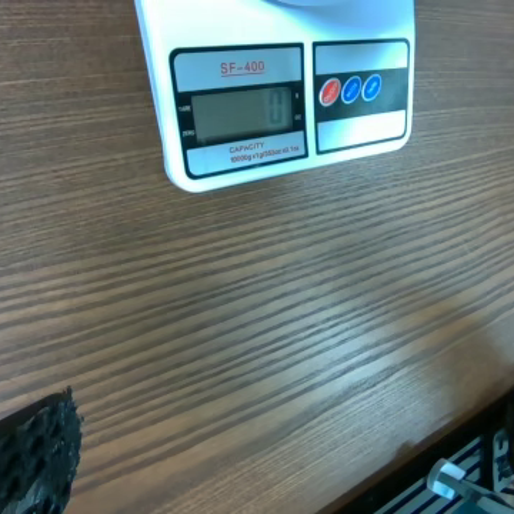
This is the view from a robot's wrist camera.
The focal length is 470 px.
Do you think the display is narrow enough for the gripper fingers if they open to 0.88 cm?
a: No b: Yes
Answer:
a
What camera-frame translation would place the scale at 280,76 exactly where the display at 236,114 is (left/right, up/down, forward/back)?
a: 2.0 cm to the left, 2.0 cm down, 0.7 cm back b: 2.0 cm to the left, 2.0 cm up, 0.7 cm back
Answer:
a
